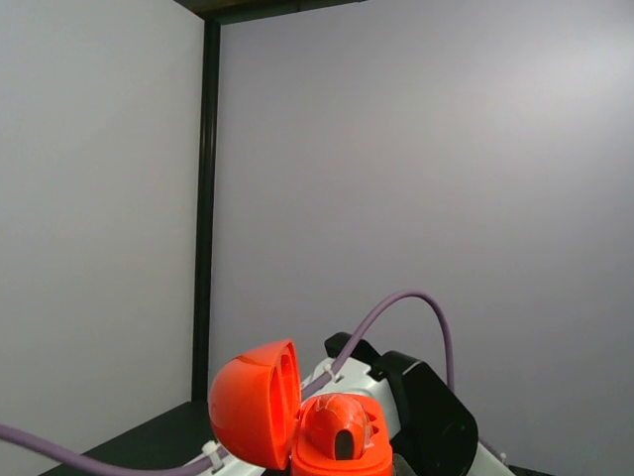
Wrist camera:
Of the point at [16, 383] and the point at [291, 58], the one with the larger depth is the point at [291, 58].
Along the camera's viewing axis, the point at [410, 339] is 876 millimetres out.
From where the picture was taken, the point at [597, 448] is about 726 millimetres away.
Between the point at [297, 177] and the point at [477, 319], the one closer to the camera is the point at [477, 319].
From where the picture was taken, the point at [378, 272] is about 907 millimetres away.
